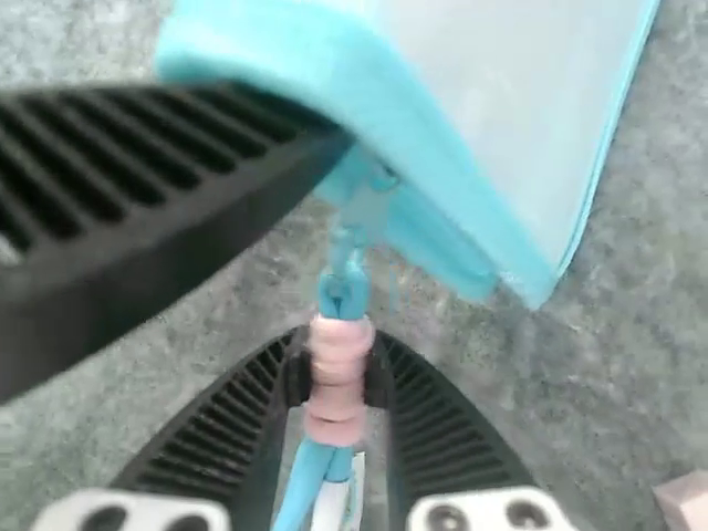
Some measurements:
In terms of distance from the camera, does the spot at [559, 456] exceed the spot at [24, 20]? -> no
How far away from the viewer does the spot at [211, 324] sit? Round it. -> 0.17 m
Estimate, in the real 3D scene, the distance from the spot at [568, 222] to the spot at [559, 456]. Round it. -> 0.08 m
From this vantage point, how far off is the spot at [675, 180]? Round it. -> 0.17 m
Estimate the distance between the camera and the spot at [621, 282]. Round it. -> 0.17 m
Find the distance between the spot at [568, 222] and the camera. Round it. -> 0.17 m
